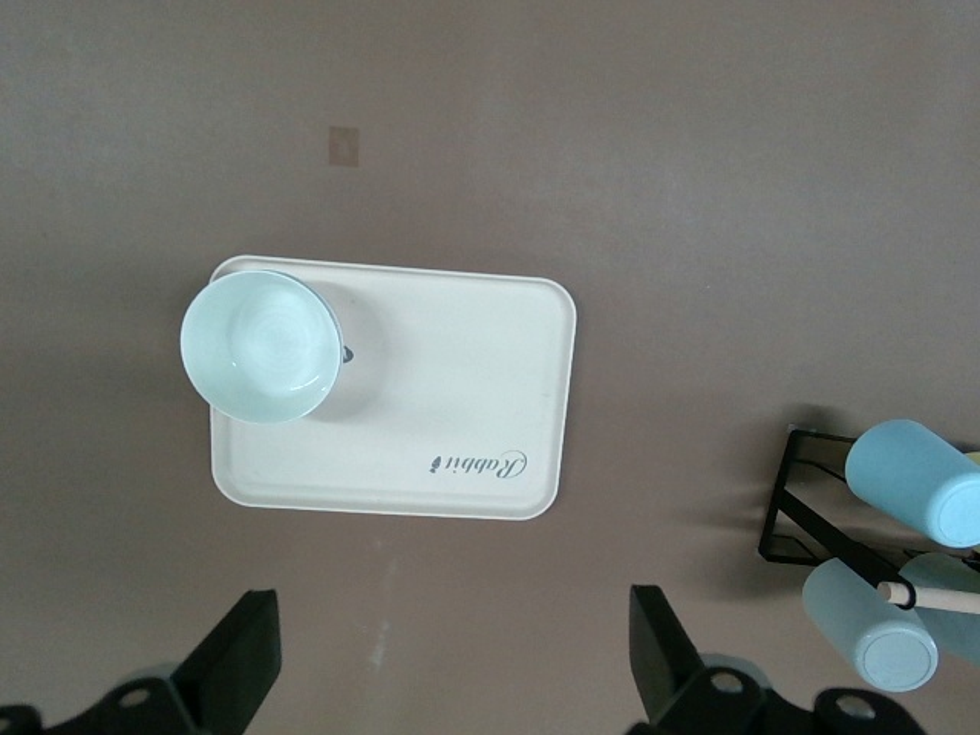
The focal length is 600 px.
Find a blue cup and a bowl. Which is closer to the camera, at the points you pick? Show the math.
Blue cup: at (914, 478), depth ≈ 41.5 cm
Bowl: at (259, 345), depth ≈ 48.7 cm
Comparison: 41.5 < 48.7
Answer: blue cup
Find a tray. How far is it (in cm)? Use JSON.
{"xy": [461, 431], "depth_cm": 53.1}
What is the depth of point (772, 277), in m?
0.519
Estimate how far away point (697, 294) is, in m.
0.518
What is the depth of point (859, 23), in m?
0.475
